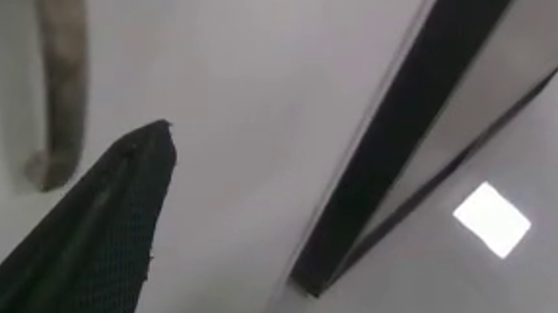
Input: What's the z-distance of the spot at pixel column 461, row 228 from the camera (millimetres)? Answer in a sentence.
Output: I'd estimate 932 millimeters.
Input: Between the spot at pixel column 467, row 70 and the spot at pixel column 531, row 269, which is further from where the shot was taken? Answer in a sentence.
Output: The spot at pixel column 531, row 269 is farther.
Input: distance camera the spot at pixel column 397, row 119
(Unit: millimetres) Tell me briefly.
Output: Maybe 579 millimeters.
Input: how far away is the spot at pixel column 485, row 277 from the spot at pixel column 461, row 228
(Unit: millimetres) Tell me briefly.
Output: About 81 millimeters.
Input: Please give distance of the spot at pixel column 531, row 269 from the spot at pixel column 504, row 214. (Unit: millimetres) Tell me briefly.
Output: Roughly 95 millimeters in a straight line.
